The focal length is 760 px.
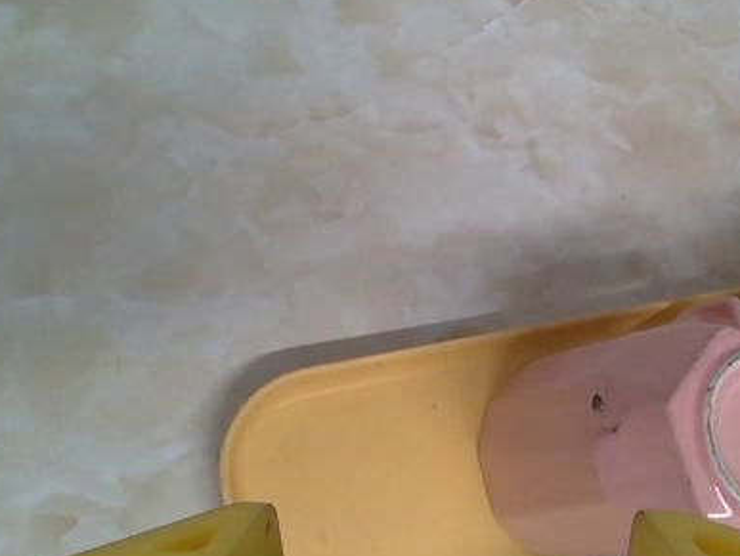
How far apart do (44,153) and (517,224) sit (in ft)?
0.62

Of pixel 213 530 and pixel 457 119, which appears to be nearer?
pixel 213 530

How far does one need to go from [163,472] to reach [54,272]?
8.0 cm

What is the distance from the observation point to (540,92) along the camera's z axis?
1.153 ft

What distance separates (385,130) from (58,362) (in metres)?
0.16

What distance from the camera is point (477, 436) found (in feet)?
0.96

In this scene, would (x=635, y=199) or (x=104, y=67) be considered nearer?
(x=104, y=67)

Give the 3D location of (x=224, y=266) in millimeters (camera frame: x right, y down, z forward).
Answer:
(-54, -4, 291)

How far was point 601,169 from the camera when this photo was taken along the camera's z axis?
34.8cm

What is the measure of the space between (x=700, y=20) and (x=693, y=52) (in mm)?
24

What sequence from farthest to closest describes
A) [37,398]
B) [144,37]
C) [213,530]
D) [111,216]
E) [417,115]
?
[417,115]
[144,37]
[111,216]
[37,398]
[213,530]

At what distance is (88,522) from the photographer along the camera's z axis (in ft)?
0.84

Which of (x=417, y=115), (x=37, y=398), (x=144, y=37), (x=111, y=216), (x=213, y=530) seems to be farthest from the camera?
(x=417, y=115)

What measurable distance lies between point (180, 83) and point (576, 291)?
0.613ft

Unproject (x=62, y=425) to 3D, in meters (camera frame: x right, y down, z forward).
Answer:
(-0.102, 0.049, 0.262)

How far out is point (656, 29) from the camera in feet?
1.26

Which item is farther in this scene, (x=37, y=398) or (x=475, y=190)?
(x=475, y=190)

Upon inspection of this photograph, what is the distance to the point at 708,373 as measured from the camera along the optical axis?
0.648 ft

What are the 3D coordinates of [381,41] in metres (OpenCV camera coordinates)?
(0.006, -0.106, 0.337)

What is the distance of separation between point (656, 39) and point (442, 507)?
0.27 metres

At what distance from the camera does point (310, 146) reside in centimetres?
31.4

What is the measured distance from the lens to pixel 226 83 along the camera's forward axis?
0.31 metres

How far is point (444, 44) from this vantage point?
0.34 meters
